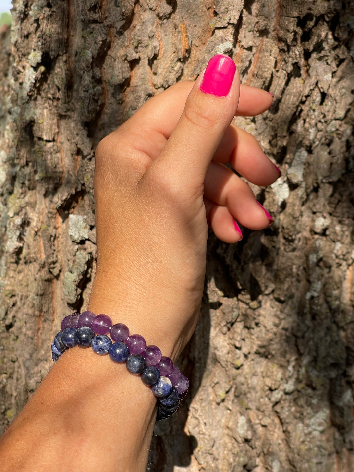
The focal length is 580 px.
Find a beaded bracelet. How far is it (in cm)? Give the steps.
Location: (125, 352)
Endpoints: (64, 318), (186, 394)
Apparent span = sqrt((186 - 64)^2 + (394 - 318)^2) = 144 px
Real span: about 6.0 cm
Distance from the camera = focal length * real span / apparent span = 580 * 6.0 / 144 = 24.2 cm
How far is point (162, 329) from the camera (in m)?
0.251
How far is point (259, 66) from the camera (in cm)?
28.4
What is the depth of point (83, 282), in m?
0.305
